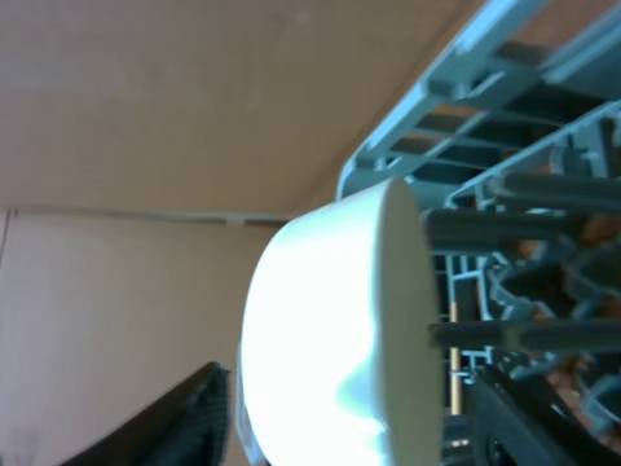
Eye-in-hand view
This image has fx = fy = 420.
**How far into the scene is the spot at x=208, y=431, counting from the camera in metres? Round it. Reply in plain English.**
About 0.09 meters from the camera.

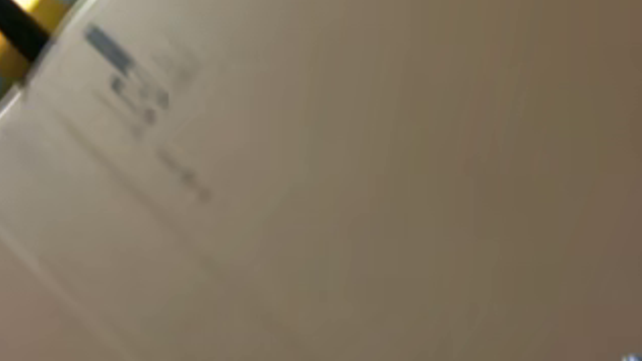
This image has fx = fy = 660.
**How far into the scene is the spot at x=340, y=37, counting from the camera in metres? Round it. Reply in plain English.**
About 0.67 meters from the camera.

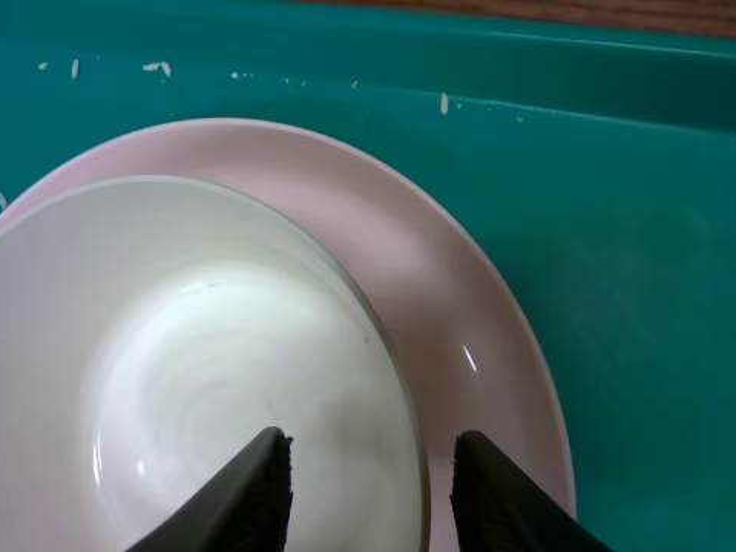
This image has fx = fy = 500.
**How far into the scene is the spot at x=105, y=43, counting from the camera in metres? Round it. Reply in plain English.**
About 0.17 meters from the camera.

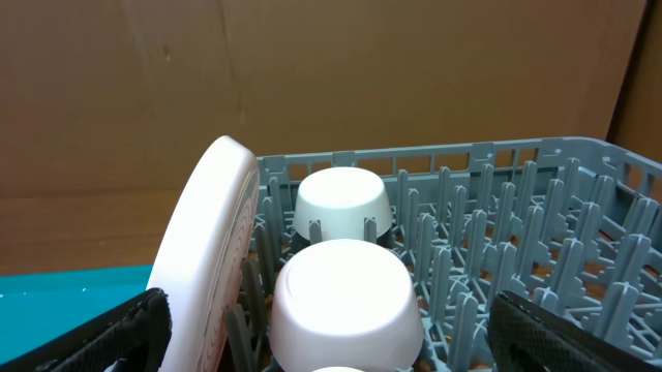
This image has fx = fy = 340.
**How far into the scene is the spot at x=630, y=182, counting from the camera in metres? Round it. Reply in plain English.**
About 0.39 meters from the camera.

